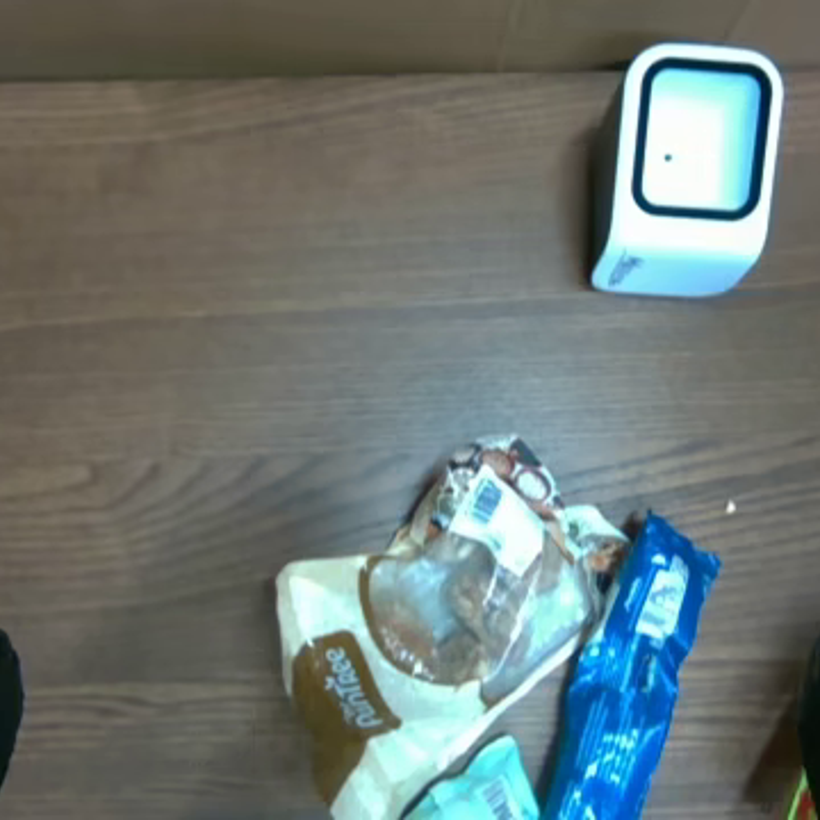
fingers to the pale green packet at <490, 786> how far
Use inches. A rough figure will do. Distance is 13 inches.
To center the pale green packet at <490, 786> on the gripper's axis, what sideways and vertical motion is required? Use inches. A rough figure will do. Shift 2 inches right and 11 inches down.
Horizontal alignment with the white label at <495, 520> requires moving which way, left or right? Right.
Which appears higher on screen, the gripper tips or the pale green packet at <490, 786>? The gripper tips are higher in the image.
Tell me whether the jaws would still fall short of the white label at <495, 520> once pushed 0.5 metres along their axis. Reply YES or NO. NO
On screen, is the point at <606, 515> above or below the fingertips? In the shot, the point at <606, 515> is above the fingertips.
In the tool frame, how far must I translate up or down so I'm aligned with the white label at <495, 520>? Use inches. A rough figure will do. The gripper should go 6 inches down.
